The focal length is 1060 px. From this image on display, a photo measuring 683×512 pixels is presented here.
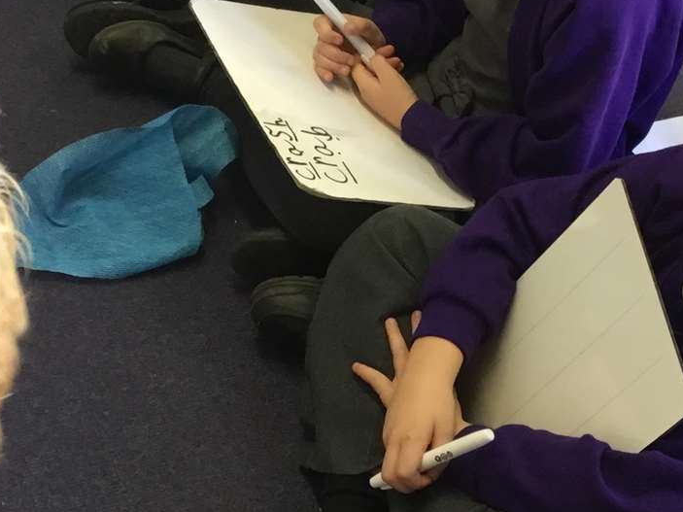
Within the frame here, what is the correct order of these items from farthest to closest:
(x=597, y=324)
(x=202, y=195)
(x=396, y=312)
(x=202, y=195)
(x=396, y=312)
(x=597, y=324)

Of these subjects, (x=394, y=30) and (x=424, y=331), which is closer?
(x=424, y=331)

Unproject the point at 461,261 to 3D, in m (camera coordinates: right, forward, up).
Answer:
(0.15, 1.43, -0.01)

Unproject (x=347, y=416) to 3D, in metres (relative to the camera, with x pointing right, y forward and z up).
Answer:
(0.01, 1.44, -0.22)

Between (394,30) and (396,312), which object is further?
(394,30)

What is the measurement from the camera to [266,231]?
5.69 ft

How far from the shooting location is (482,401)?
1461 mm

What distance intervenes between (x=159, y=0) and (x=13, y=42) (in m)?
0.29

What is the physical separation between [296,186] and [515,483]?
0.62 metres

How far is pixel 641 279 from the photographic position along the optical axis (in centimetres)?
120

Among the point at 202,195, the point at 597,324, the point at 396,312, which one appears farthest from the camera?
the point at 202,195

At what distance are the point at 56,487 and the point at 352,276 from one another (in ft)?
1.70

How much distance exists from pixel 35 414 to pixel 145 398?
0.17m

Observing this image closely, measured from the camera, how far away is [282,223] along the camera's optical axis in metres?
1.75

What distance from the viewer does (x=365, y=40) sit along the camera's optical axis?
1.81m

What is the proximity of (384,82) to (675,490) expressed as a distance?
0.83m

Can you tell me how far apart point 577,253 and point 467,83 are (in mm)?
524

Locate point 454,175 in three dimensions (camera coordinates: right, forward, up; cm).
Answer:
(16, 166, 12)

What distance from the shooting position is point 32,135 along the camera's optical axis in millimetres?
1866

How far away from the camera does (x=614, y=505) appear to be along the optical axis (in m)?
1.20

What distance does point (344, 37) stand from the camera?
1802mm

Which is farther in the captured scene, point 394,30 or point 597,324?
point 394,30

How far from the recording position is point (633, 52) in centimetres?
153
